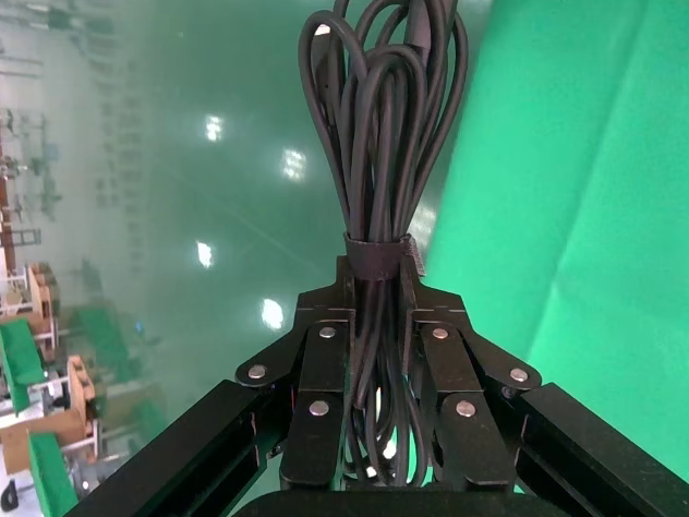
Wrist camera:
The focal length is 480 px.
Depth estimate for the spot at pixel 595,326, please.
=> about 297 mm
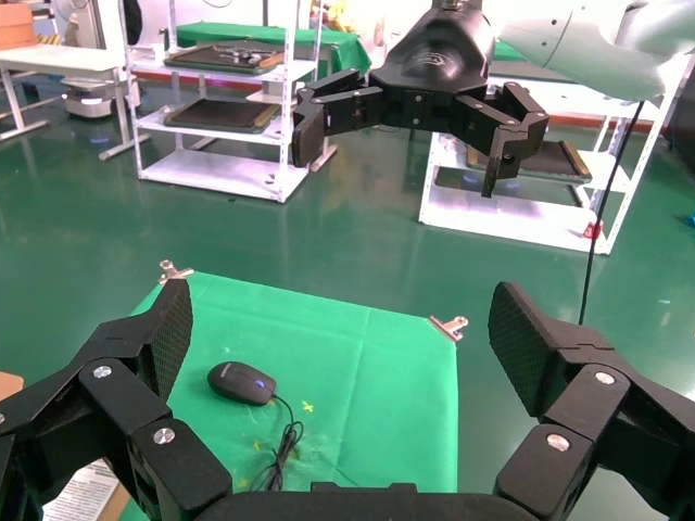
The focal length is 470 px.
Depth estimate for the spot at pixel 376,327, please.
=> about 846 mm
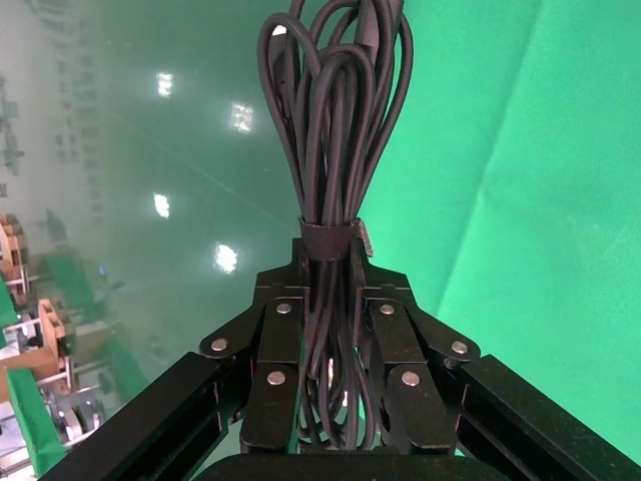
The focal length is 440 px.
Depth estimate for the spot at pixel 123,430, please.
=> about 81 mm
